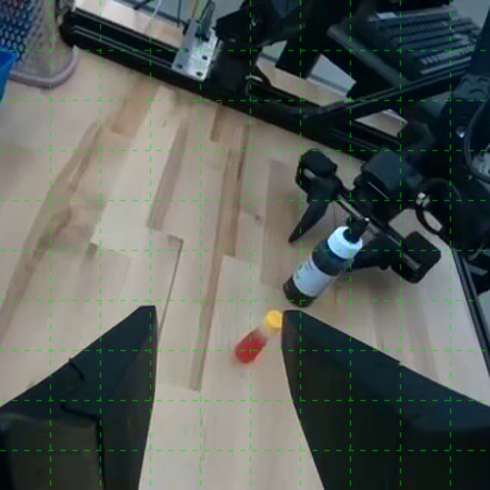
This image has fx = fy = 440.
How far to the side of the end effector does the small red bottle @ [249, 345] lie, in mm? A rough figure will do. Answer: Should be 48 millimeters to the right.
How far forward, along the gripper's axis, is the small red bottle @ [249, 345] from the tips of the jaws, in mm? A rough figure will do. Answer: About 232 millimeters, forward only.
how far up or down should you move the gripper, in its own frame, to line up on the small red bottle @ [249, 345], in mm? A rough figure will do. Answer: Moving 152 millimeters down aligns it.
